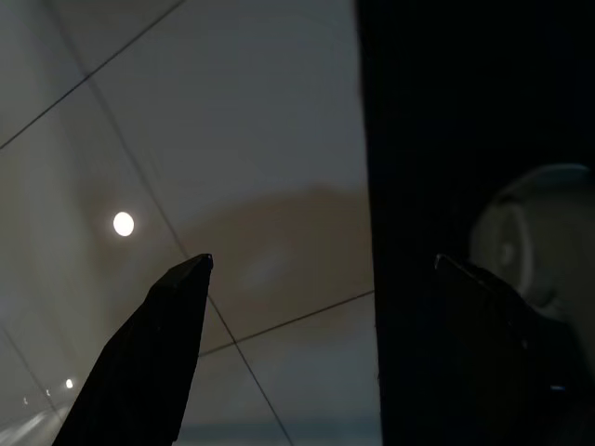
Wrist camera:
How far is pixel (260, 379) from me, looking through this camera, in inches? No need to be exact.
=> About 32 inches.
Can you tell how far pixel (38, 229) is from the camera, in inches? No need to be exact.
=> About 34 inches.
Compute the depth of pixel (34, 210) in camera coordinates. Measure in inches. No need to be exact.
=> About 33 inches.
